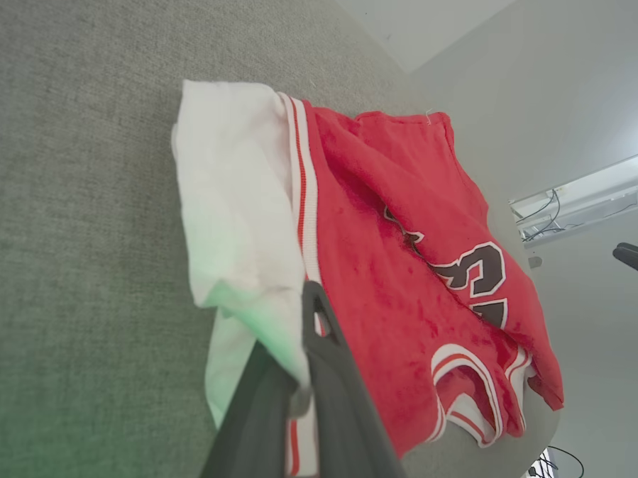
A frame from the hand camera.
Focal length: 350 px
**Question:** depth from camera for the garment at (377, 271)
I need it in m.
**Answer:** 0.189 meters

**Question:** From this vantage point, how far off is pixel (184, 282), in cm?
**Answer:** 12.1 centimeters

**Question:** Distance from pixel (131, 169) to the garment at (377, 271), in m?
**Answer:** 0.127 meters

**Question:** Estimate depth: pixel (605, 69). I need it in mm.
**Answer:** 795 millimeters

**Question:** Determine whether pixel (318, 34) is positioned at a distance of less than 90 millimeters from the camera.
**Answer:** No

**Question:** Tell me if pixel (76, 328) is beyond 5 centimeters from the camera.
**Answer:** Yes

